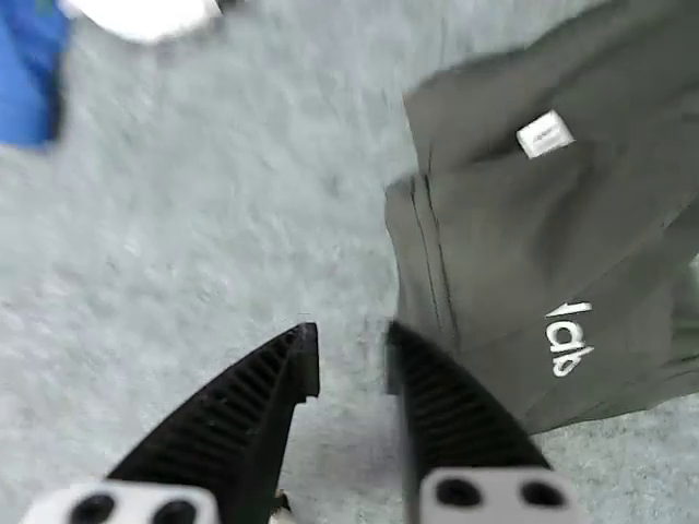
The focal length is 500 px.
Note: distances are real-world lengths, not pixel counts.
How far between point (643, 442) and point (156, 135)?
288 millimetres

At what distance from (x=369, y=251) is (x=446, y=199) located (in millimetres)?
41

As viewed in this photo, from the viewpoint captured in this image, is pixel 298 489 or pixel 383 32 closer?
pixel 383 32

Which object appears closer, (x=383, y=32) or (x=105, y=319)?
(x=383, y=32)

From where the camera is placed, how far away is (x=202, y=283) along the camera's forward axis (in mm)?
230

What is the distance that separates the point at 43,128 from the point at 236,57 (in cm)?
8.3

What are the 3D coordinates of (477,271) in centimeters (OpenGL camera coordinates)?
(6.2, -0.7, -21.7)

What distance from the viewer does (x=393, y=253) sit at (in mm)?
226

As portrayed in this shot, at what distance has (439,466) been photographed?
8.1 centimetres

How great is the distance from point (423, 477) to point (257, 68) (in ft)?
0.553

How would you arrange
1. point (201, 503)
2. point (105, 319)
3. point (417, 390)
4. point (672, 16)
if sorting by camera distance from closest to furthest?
point (201, 503)
point (417, 390)
point (672, 16)
point (105, 319)

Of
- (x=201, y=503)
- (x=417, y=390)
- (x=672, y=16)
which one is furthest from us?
(x=672, y=16)

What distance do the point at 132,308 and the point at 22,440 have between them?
106mm

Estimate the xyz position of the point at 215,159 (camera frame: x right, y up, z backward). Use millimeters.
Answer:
(-51, 41, -210)

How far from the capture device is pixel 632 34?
194mm

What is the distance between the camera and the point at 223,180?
0.700 ft

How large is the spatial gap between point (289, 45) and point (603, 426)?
0.798ft

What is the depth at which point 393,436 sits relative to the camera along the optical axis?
0.860 ft

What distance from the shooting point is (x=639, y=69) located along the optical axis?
0.197m

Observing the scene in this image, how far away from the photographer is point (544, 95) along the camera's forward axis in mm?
201

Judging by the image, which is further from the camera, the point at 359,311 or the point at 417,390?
the point at 359,311

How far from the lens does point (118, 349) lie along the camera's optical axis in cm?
24.2

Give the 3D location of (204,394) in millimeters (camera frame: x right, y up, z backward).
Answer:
(-27, -28, -102)
